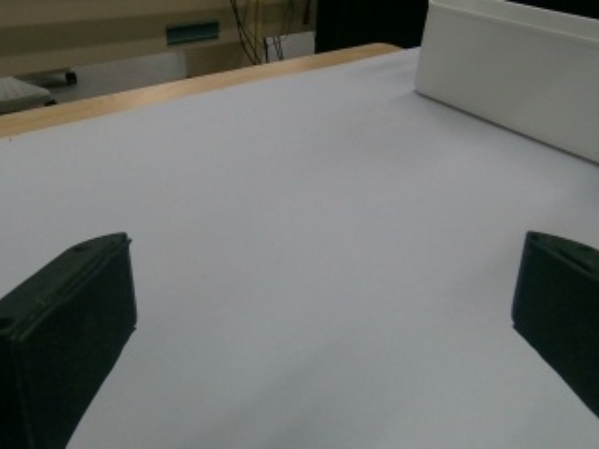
the spot at <180, 122> vs the spot at <180, 423> depth delta: 8.2 in
farther from lens, the spot at <452, 146> or the spot at <307, 238>: the spot at <452, 146>
viewer distance to the spot at <440, 405>: 7.0 in
camera proximity the spot at <313, 105> vs the spot at <249, 174>: the spot at <249, 174>
est. distance the spot at <307, 238> to the spot at <180, 122>: 7.4 in
